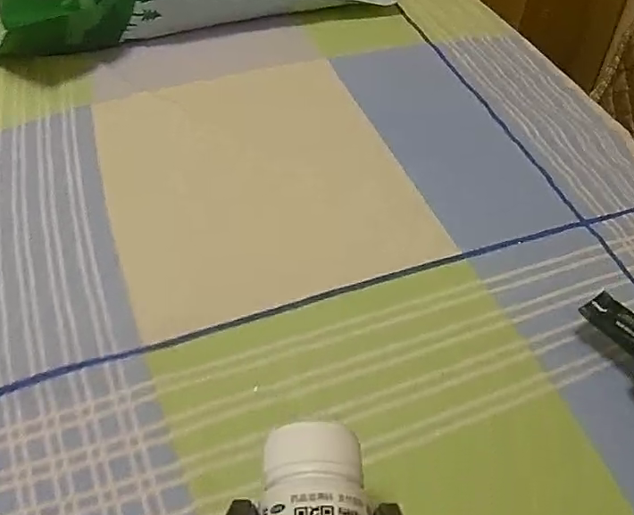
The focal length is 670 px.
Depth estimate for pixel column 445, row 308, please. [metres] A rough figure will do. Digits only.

0.28

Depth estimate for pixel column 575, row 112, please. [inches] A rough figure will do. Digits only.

15

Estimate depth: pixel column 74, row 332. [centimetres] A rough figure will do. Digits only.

25

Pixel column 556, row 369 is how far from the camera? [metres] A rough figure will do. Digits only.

0.26

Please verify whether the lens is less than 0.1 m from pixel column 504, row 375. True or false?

false

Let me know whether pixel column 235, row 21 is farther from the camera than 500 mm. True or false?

false

